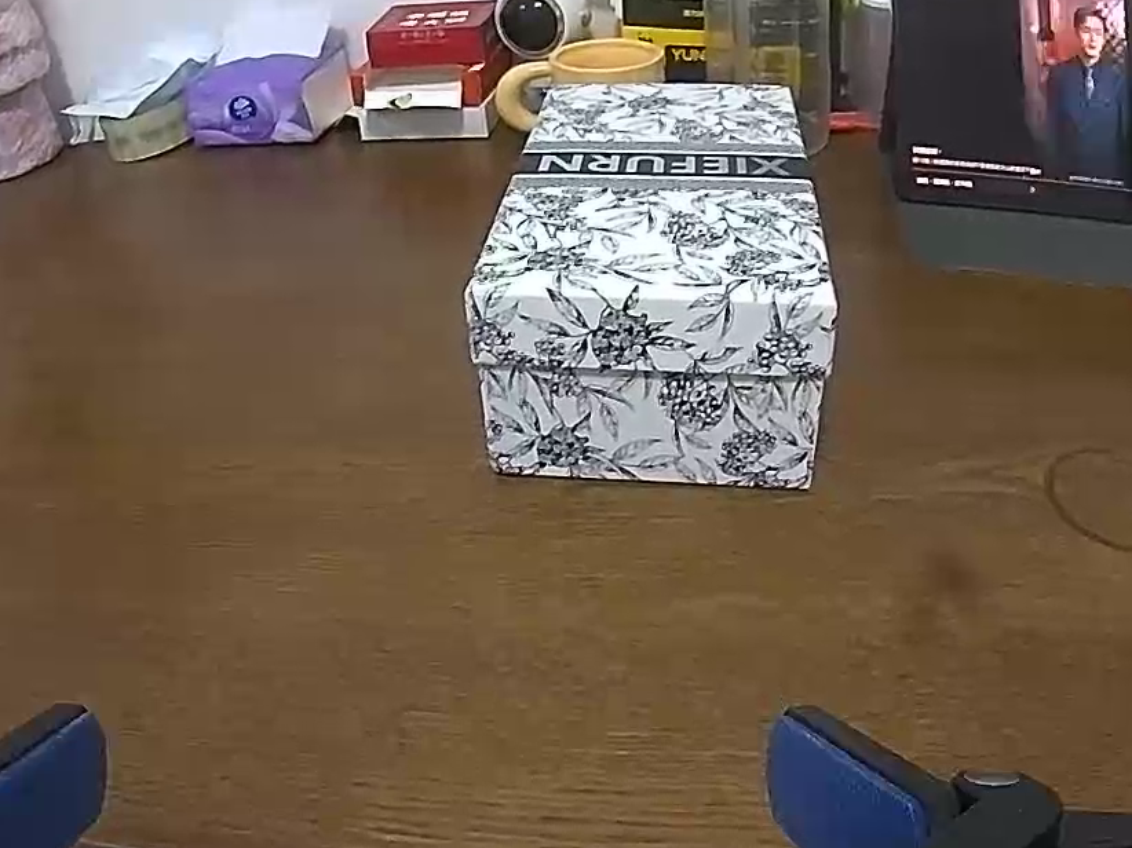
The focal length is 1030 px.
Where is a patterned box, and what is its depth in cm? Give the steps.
Position in the image: (654, 289)
Endpoints: (473, 272), (832, 289)
Apparent span = sqrt((832 - 473)**2 + (289 - 272)**2) = 359 px
Actual span ~ 15.4 cm
Distance = focal length * actual span / apparent span = 1030 * 15.4 / 359 = 44.2 cm
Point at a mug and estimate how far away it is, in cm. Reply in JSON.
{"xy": [585, 53], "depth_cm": 80.9}
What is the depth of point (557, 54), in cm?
80.0
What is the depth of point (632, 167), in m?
0.52
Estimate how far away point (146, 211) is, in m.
0.82
